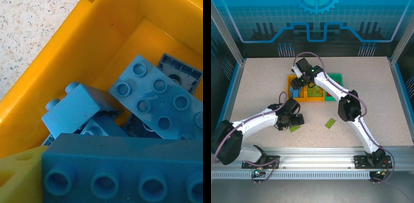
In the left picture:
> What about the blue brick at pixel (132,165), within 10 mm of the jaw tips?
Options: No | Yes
No
